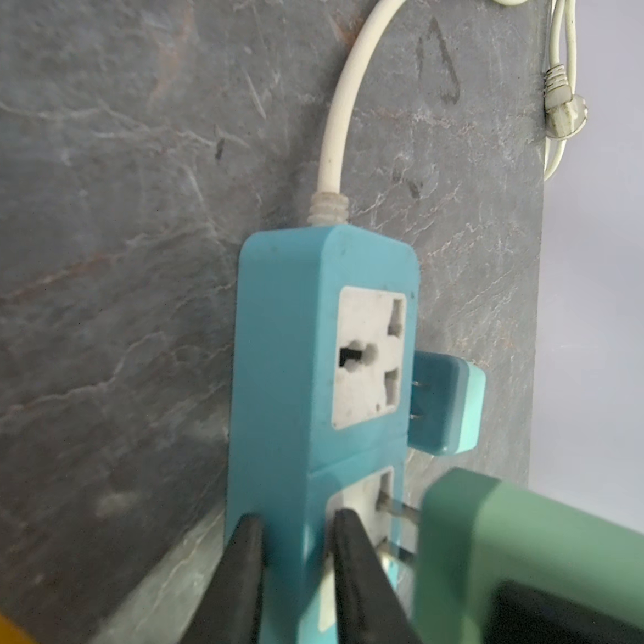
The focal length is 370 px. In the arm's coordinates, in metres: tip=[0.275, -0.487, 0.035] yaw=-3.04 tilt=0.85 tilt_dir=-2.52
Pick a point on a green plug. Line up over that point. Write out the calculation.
Green plug: at (525, 547)
Going straight down, the gripper lands at: (285, 537)
Gap right in the picture ≈ 0.024 m
Gap up in the picture ≈ 0.009 m, ignoring height (the point only appears below the landing spot because of the viewpoint)
Picture right, in the arm's axes = (cos(yaw), sin(yaw)) = (cos(-3.04), sin(-3.04)) = (-0.995, -0.101)
Picture up, in the arm's axes = (-sin(yaw), cos(yaw)) = (0.101, -0.995)
Move = gap right × picture right + gap up × picture up = 0.024 × (-0.995, -0.101) + 0.009 × (0.101, -0.995) = (-0.023, -0.011) m
Goal = tip + move = (0.275, -0.487) + (-0.023, -0.011) = (0.252, -0.498) m
Length of the move = √((-0.023)² + (-0.011)²) = 0.025 m
Already lined up (within 0.02 m)? 0.025 ≥ 0.02, so no
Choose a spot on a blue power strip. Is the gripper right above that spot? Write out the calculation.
Blue power strip: at (281, 341)
Going straight down, the gripper lands at: (285, 537)
Gap right in the picture ≈ 0.000 m
Gap up in the picture ≈ 0.046 m
Picture right, in the arm's axes = (cos(yaw), sin(yaw)) = (cos(-3.04), sin(-3.04)) = (-0.995, -0.101)
Picture up, in the arm's axes = (-sin(yaw), cos(yaw)) = (0.101, -0.995)
Move = gap right × picture right + gap up × picture up = 0.000 × (-0.995, -0.101) + 0.046 × (0.101, -0.995) = (0.005, -0.046) m
Goal = tip + move = (0.275, -0.487) + (0.005, -0.046) = (0.280, -0.533) m
Length of the move = √(0.005² + (-0.046)²) = 0.046 m
Lined up (within 0.02 m)? 0.046 ≥ 0.02, so no
